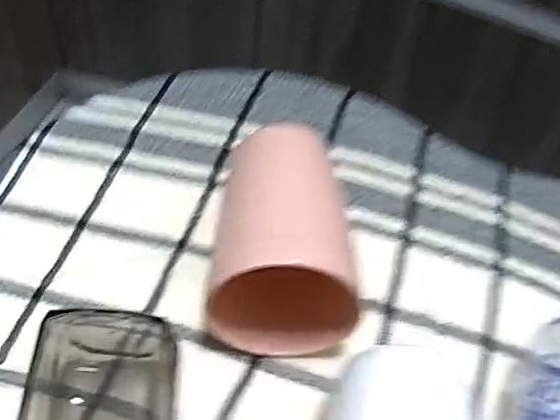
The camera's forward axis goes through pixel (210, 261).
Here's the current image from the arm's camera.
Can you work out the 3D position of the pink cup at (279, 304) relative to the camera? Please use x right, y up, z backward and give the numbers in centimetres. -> (2.9, -1.4, -29.6)
